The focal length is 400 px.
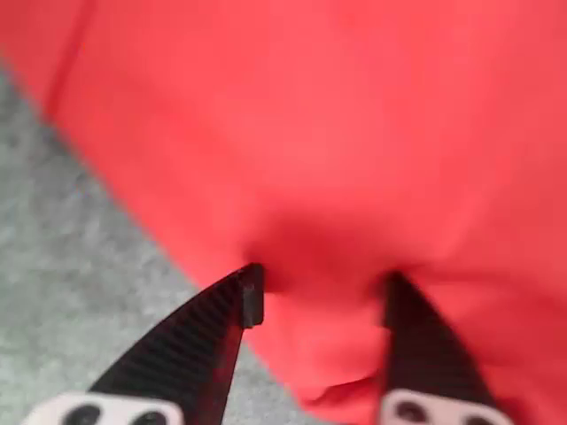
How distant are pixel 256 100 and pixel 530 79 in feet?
0.218

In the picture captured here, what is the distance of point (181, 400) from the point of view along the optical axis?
79 millimetres

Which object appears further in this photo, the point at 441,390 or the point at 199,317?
the point at 199,317

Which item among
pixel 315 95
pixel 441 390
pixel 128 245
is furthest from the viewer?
pixel 128 245

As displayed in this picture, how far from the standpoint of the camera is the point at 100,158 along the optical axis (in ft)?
0.386

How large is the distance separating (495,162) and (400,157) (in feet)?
0.081

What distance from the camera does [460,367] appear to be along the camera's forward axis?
8.6 centimetres

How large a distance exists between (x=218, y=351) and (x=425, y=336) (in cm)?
4.9

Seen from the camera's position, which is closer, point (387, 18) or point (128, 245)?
point (387, 18)

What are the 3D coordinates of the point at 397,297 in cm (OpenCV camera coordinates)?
(3.3, 2.5, 11.2)

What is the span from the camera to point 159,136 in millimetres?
112

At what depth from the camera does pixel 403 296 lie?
0.369 feet

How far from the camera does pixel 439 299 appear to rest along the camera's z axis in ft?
0.427

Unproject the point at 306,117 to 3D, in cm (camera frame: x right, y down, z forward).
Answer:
(0.7, -2.4, 10.6)

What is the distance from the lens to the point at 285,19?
3.74 inches

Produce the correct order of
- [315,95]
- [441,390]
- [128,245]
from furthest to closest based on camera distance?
[128,245] → [315,95] → [441,390]

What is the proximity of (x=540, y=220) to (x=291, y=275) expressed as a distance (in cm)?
7.3

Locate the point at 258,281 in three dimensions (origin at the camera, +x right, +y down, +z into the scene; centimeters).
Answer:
(-0.6, 2.2, 12.2)

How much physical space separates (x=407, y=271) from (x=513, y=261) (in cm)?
3.0

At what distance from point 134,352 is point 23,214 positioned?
7.0 cm

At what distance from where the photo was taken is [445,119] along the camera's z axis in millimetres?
103

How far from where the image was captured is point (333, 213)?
11.9 centimetres
